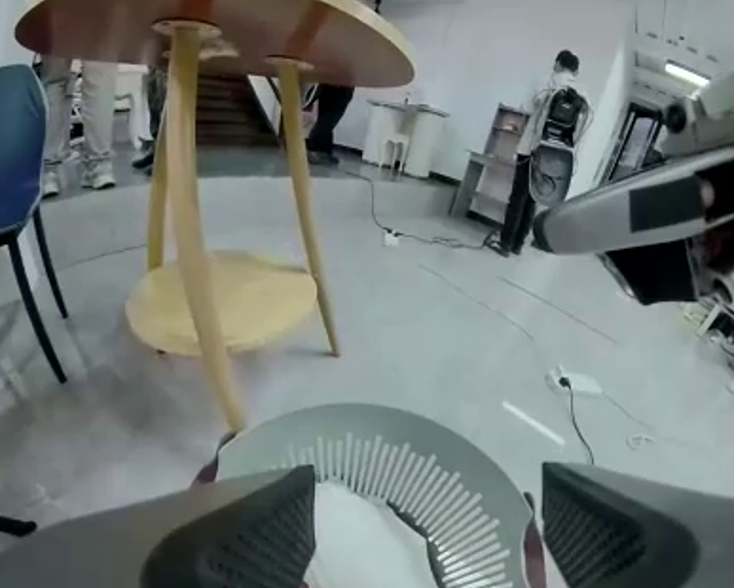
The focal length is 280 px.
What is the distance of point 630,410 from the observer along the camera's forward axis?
2.523ft

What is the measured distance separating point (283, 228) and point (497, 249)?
1663 millimetres

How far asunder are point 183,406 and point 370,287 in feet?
2.818

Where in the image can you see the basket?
(463,496)

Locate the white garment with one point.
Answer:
(367, 556)

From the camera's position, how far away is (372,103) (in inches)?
130.10

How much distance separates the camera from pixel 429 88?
3.089 metres

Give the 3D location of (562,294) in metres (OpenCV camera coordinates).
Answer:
(1.336, -0.019, 1.686)

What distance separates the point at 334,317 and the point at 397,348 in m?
0.254

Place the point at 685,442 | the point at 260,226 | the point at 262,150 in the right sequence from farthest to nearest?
the point at 262,150, the point at 260,226, the point at 685,442

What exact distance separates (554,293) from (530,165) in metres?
0.930

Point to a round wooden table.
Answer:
[205,21]

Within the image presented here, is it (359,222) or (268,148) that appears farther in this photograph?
(268,148)

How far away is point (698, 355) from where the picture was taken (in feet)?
4.277

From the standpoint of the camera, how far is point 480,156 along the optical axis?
2653mm

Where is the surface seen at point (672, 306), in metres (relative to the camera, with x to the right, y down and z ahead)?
(3.774, 0.047, 2.345)

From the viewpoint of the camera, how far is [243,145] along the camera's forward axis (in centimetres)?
311.1

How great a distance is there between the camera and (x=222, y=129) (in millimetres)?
3038

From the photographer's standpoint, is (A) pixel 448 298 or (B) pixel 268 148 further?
(B) pixel 268 148

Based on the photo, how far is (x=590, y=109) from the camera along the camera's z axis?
139.6 centimetres
